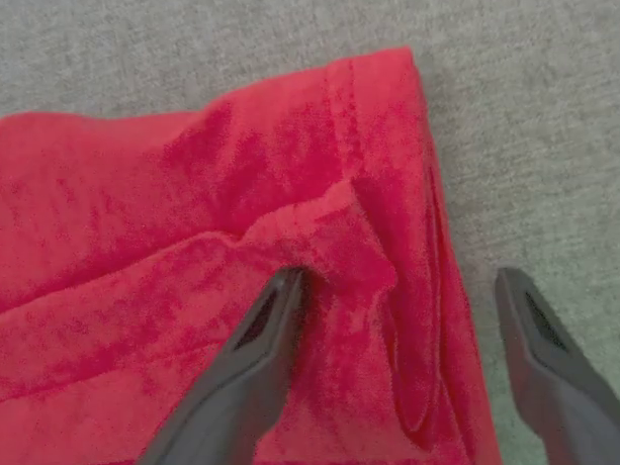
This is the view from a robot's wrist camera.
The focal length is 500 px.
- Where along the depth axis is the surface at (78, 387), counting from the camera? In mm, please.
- Looks like 119 mm.
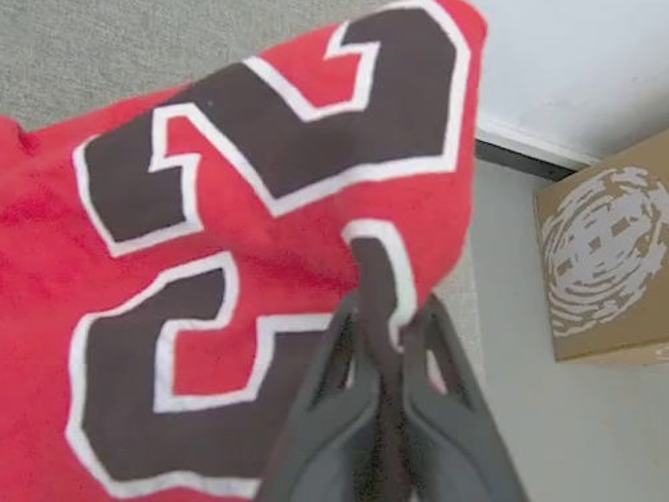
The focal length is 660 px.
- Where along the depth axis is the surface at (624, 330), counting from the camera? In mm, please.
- Looks like 735 mm.
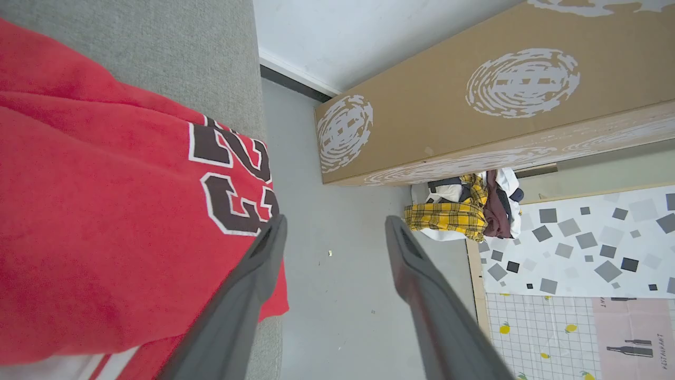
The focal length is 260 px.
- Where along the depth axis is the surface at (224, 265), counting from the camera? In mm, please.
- Looks like 187 mm.
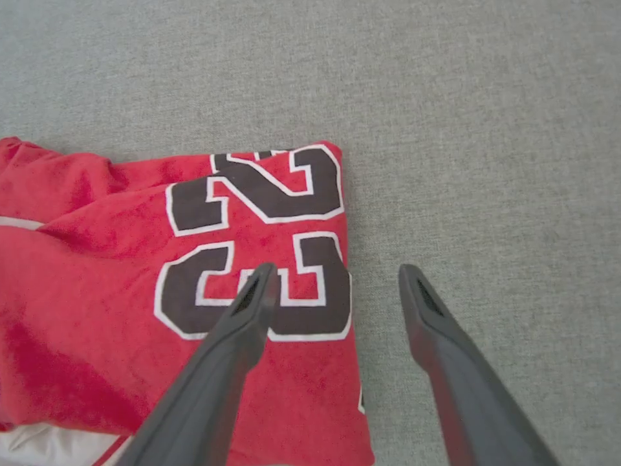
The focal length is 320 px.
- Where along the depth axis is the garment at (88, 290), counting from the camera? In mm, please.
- Looks like 149 mm.
